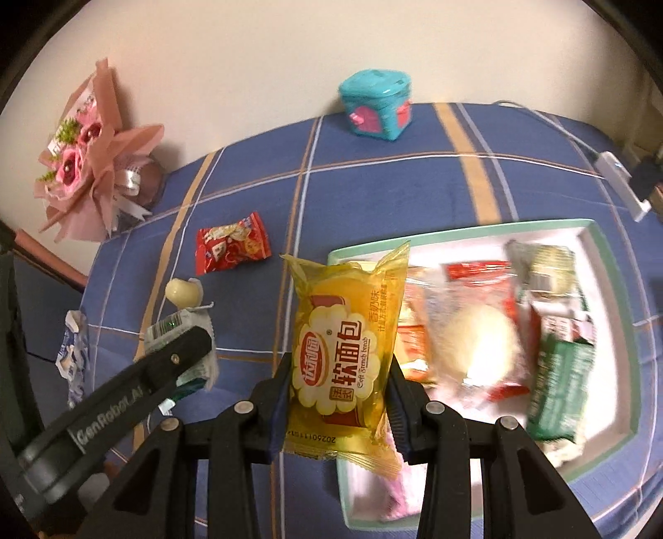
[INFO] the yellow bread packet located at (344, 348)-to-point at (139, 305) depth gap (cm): 21.6
